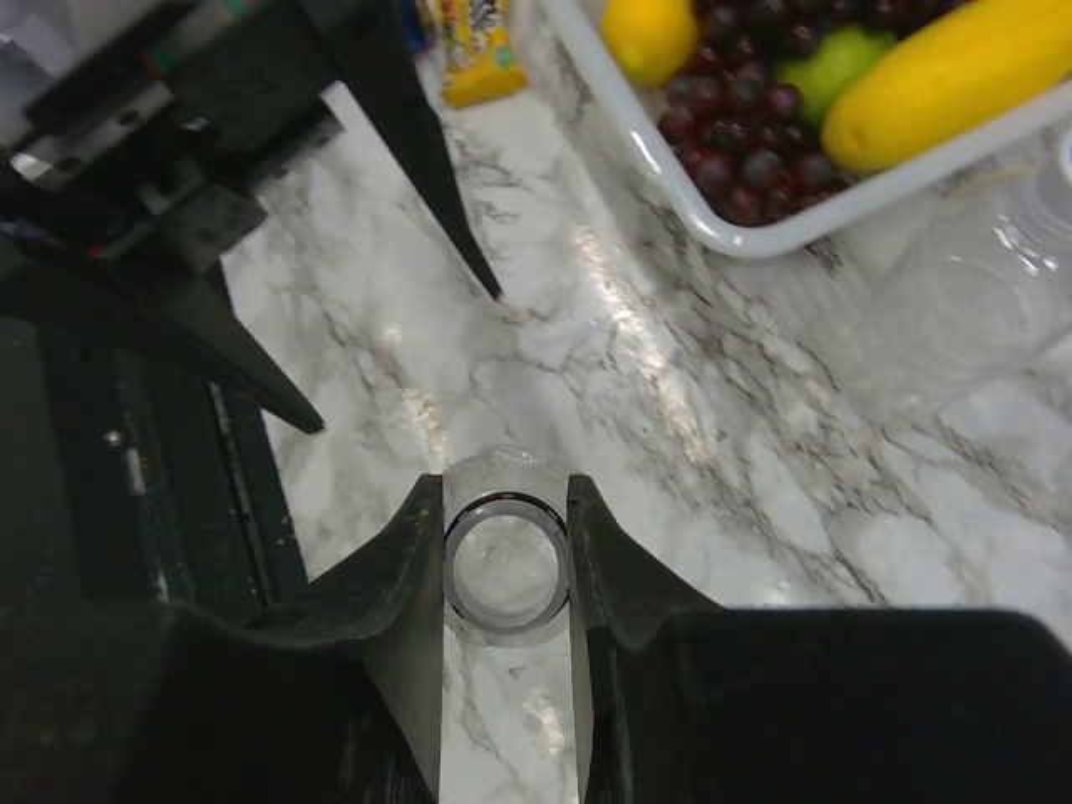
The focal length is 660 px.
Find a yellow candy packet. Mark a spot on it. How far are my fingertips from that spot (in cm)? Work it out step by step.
Where the fingertips would meet: pixel (513, 492), depth ≈ 14.9 cm
Yellow candy packet: pixel (486, 71), depth ≈ 45.7 cm
Ahead = object depth − fingertip depth = 45.7 − 14.9 = 30.8 cm
Right of the fingertips ≈ -3.2 cm
Down from the fingertips ≈ -25.3 cm
Total distance = √(ahead² + right² + down²) = √(30.8² + (-3.2)² + (-25.3)²) = 40.0 cm
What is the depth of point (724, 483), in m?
0.381
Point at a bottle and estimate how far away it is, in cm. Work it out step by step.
Position in the image: (974, 302)
Opposite edges: (928, 226), (1032, 358)
Apparent size = √((1032 − 928)² + (358 − 226)²) = 168 px
Physical size ≈ 6.2 cm
Distance from the camera = focal length × physical size ÷ apparent size = 660 × 6.2 ÷ 168 = 24.4 cm
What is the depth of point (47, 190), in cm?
18.7
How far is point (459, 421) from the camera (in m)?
0.424
